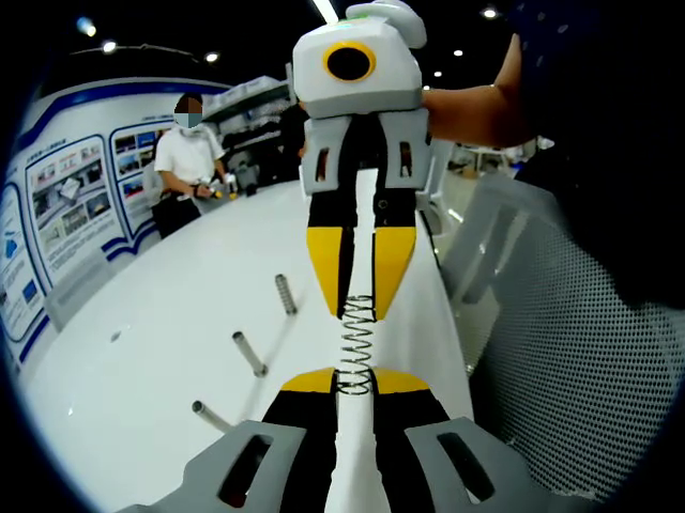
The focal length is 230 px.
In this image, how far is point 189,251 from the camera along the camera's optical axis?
1.994 feet

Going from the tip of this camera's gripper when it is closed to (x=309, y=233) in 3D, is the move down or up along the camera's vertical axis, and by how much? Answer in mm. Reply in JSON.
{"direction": "up", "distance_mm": 74}

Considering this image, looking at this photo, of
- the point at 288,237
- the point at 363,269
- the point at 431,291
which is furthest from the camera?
the point at 288,237

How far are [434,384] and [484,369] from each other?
5.9 cm

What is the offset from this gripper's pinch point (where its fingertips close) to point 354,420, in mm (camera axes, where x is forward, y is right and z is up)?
(42, 2, -75)

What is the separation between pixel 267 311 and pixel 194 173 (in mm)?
1326

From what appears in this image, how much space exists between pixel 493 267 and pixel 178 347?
425mm

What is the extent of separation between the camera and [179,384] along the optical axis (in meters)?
0.19

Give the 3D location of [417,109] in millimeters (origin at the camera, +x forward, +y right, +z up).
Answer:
(118, 45, 99)

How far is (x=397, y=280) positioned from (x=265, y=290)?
29.4 cm

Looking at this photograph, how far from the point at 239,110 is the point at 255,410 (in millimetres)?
3291

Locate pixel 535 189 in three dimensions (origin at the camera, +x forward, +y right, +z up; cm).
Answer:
(16.4, 19.1, 7.4)

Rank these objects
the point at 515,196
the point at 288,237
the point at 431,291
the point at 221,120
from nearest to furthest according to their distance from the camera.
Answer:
the point at 515,196
the point at 431,291
the point at 288,237
the point at 221,120

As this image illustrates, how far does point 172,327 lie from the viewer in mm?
286

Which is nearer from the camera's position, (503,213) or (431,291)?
(503,213)

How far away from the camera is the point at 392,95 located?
106mm

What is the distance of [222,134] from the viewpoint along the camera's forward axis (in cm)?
251.2

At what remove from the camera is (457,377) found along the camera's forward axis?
17.5 cm

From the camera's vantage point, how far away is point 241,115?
2484mm

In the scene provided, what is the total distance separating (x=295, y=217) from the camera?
2.322 feet

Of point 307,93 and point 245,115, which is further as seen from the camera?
point 245,115

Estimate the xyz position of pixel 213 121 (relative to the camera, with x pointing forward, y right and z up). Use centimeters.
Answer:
(228.8, -187.6, 196.4)

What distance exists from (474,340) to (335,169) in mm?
219

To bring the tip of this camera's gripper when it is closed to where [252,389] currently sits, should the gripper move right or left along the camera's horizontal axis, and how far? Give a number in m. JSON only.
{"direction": "left", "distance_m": 0.102}

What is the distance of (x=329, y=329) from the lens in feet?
0.86

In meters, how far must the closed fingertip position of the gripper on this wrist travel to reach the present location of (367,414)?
0.09

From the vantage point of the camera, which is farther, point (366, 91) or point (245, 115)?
point (245, 115)
